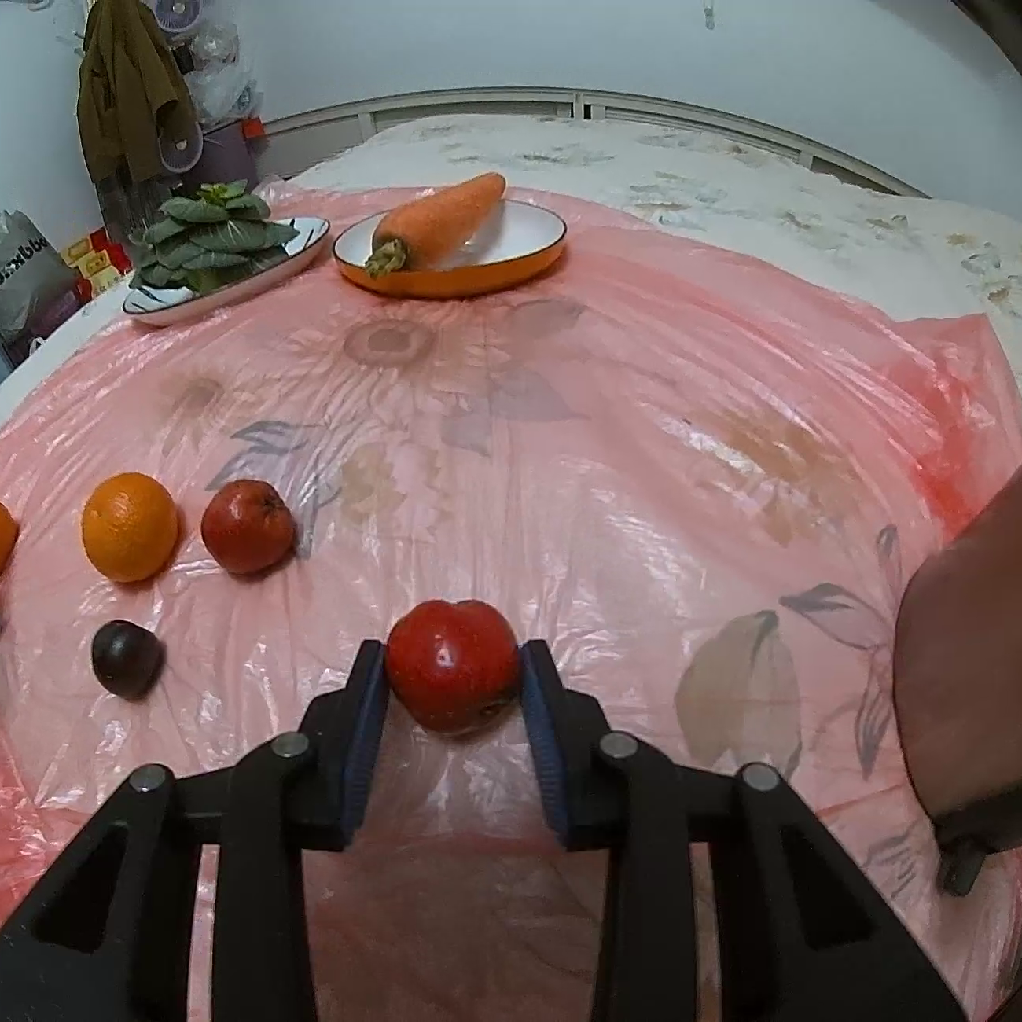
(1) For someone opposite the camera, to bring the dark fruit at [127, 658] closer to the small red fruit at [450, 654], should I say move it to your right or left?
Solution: left
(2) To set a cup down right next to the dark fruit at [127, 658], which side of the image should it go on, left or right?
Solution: left
